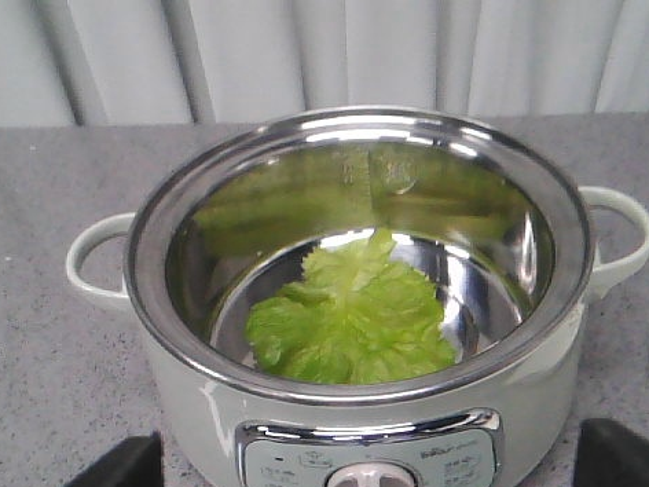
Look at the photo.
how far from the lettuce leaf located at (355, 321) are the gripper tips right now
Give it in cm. 27.2 centimeters
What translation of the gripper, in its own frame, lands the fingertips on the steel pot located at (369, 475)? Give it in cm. 0.5 centimeters right, 9.9 centimeters down, 13.5 centimeters forward
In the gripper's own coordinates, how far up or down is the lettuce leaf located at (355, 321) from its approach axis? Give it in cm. 8.3 centimeters down
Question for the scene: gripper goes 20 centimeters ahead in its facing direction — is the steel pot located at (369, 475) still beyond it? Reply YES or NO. NO
